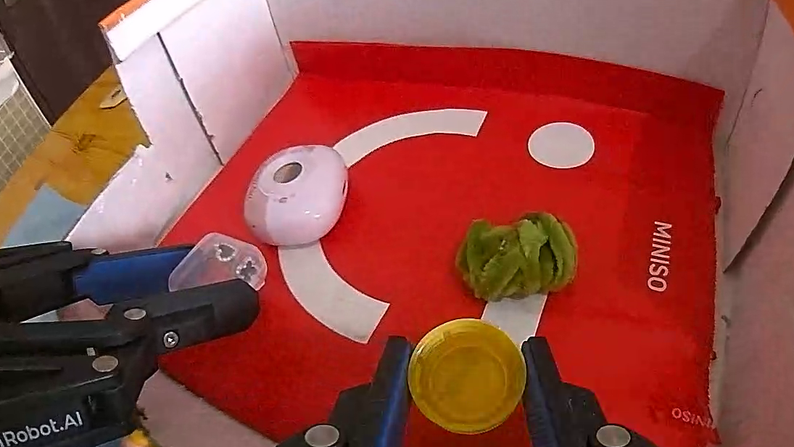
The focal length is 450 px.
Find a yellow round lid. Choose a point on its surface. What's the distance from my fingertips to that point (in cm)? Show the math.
Where the fingertips would meet: at (467, 361), depth ≈ 12.9 cm
Yellow round lid: at (467, 385), depth ≈ 11.4 cm
Ahead = object depth - fingertip depth = 11.4 - 12.9 = -1.5 cm
Right of the fingertips ≈ 0.0 cm
Down from the fingertips ≈ 0.3 cm
Total distance = √(ahead² + right² + down²) = √((-1.5)² + 0.0² + 0.3²) = 1.5 cm
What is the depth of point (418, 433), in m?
0.132
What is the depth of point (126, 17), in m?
0.144
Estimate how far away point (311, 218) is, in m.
0.175
